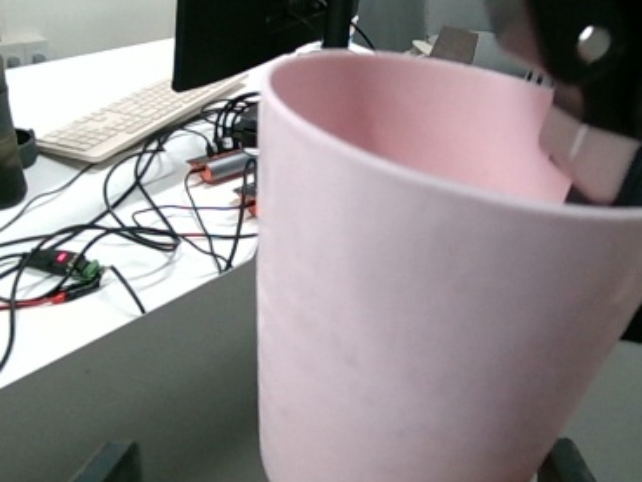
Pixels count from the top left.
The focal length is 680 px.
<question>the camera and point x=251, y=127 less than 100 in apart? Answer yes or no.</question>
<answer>yes</answer>
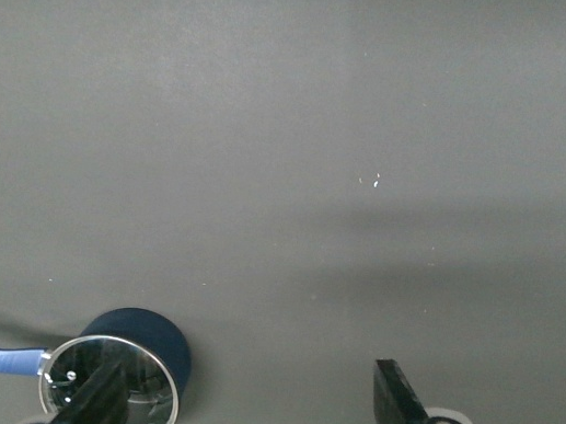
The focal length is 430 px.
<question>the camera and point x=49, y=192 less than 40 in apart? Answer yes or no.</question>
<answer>yes</answer>
